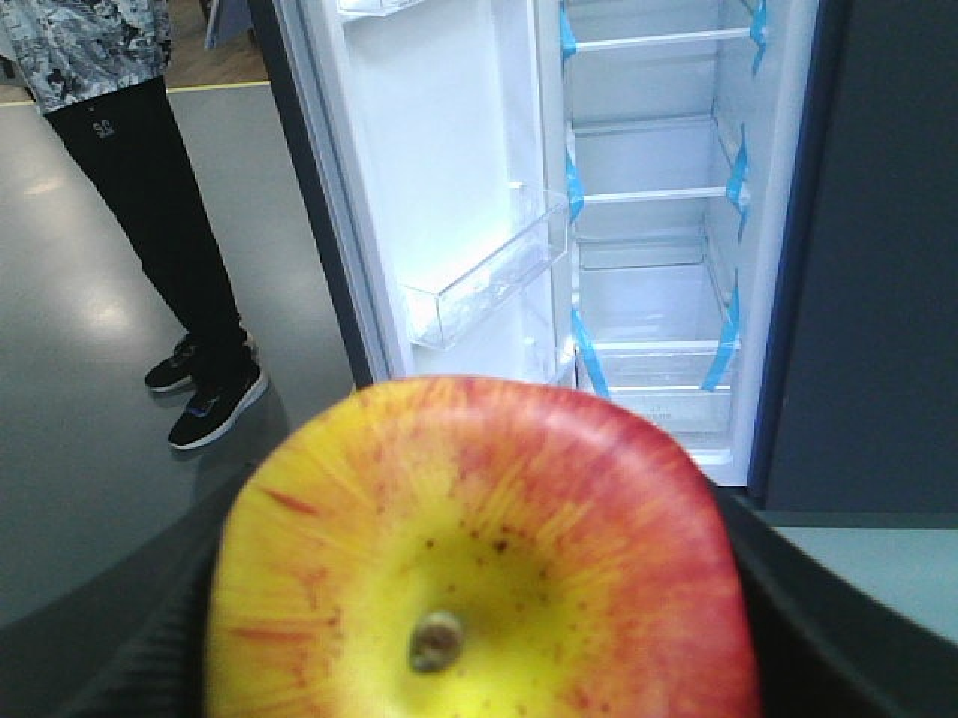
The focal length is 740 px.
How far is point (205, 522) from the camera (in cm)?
9.4
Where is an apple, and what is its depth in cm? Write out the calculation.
Location: (479, 561)
Opposite edges: (220, 547), (729, 547)
Size in the image = 729 - 220 = 509 px
Real size ≈ 5.9 cm
Distance from the camera = focal length × real size / size in the image = 740 × 5.9 / 509 = 8.6 cm
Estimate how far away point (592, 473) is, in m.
0.09
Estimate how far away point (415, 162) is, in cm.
84.1
